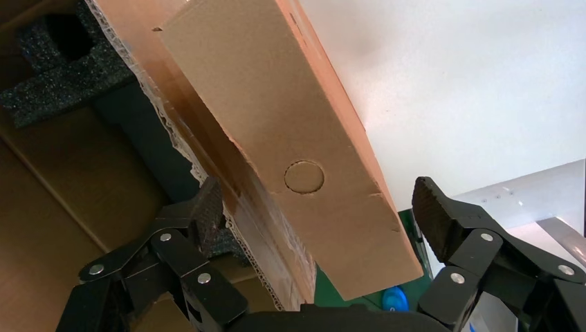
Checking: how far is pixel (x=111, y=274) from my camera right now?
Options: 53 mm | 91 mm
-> 91 mm
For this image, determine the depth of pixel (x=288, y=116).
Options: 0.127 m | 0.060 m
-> 0.127 m
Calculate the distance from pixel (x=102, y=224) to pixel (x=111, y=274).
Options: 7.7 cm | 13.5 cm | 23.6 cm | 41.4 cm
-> 41.4 cm
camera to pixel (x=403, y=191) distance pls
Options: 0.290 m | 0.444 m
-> 0.444 m
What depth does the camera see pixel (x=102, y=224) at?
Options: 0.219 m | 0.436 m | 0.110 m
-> 0.436 m
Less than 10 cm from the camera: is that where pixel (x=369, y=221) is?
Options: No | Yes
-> No
